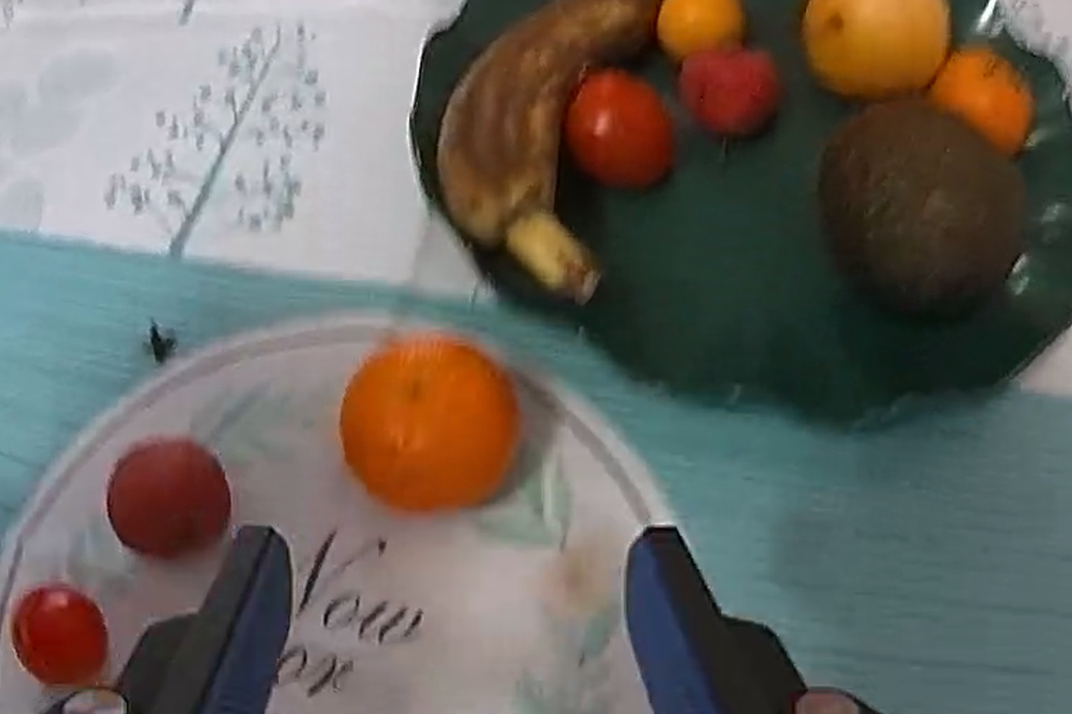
Operator: If the orange at x=426, y=419 were pushed straight away from the yellow fruit at x=875, y=22, which way would it move from the camera's view, right or left?
Robot: Left
Operator: If this photo were flipped left-to-right, on which side would the yellow fruit at x=875, y=22 appear, left or right?
Robot: Left
Operator: If the items were listed from top to bottom as they appear in the image, would the orange at x=426, y=419 come before the yellow fruit at x=875, y=22?
Robot: No
Operator: Looking at a transparency of this image from the side where it reads correctly, is the green dish at x=720, y=299 to the right or left?
Robot: Right
Operator: In pixel coordinates with the origin at the top-left and y increasing downward, which has the smaller y value: the yellow fruit at x=875, y=22 or the orange at x=426, y=419?
Robot: The yellow fruit
